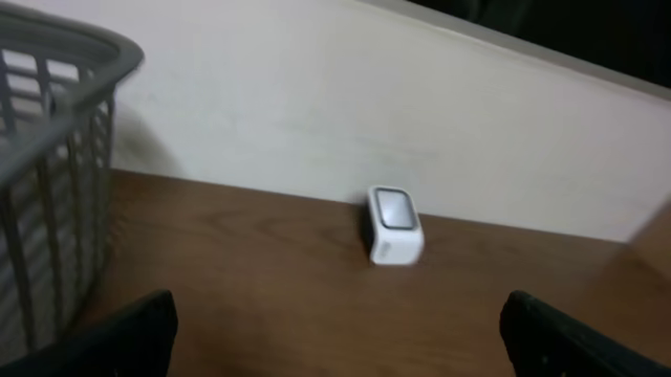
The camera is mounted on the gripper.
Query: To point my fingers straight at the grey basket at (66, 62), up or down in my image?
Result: up
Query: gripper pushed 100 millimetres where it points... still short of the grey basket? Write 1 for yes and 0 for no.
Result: 1
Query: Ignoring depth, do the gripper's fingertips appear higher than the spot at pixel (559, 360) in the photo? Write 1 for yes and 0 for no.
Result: 1
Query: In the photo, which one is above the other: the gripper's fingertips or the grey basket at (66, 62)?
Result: the grey basket at (66, 62)
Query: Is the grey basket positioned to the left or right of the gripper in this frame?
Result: left
